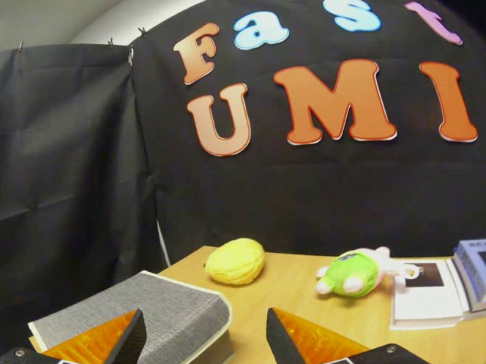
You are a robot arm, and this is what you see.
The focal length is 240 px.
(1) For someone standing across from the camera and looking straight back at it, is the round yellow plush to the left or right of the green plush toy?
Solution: Right.
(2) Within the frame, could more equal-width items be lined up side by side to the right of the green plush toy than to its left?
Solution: No.
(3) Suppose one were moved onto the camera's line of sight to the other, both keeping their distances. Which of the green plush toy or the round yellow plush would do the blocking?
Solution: The green plush toy.
